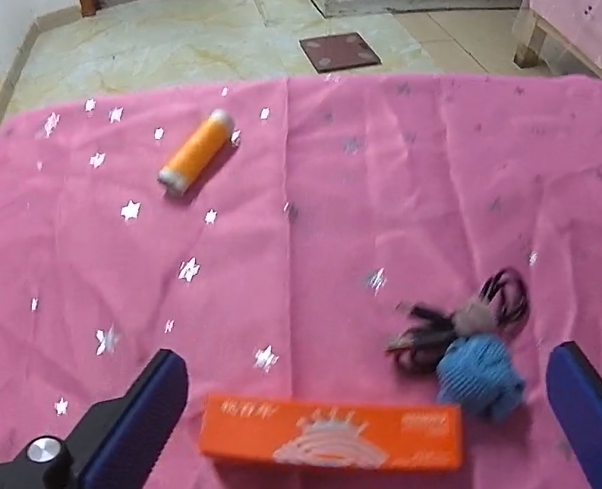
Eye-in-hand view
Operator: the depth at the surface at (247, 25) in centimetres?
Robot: Around 188.7 cm.
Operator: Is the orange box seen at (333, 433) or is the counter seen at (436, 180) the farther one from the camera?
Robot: I think the counter.
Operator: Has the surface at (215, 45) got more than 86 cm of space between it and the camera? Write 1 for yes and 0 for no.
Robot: 1
